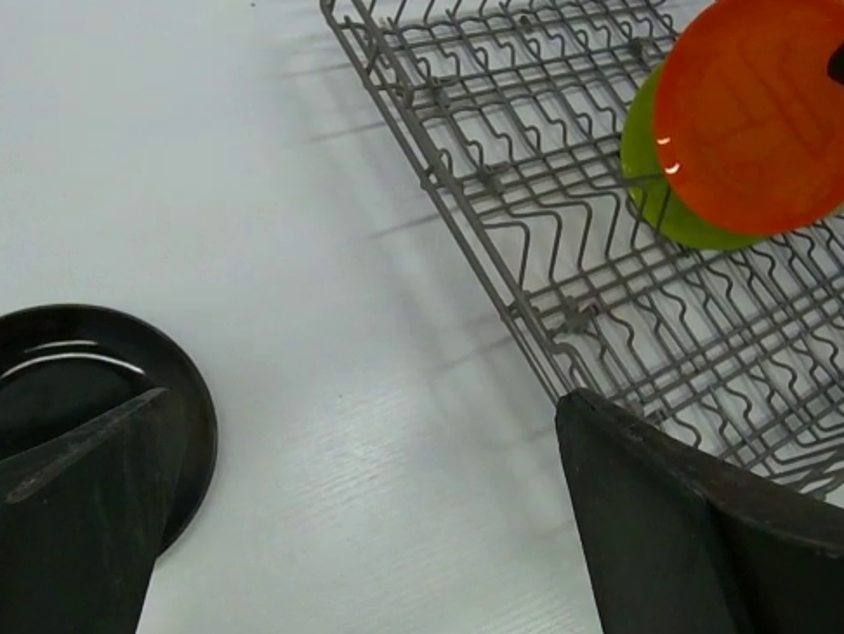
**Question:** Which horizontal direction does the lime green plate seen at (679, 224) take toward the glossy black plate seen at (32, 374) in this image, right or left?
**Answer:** Left

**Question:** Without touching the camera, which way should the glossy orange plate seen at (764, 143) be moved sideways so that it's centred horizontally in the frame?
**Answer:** Left

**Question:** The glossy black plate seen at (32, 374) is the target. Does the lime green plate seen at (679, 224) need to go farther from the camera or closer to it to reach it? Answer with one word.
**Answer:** Closer

